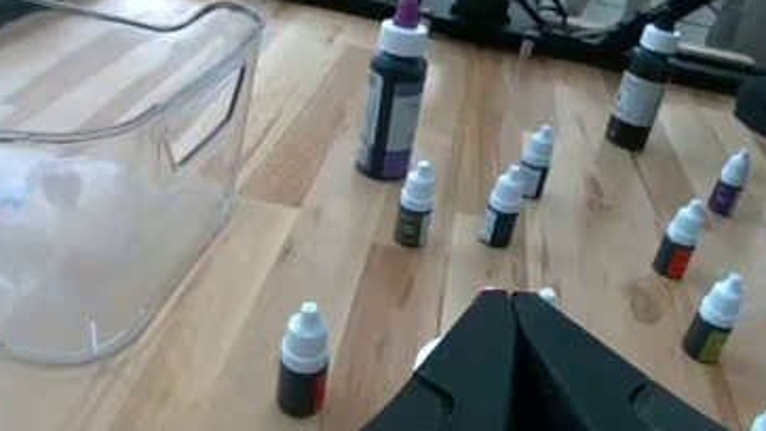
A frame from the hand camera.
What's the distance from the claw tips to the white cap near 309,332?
15.6 cm.

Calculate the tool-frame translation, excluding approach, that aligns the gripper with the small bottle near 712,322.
11.3 cm right / 10.9 cm down.

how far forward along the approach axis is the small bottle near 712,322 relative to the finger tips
19.6 cm.

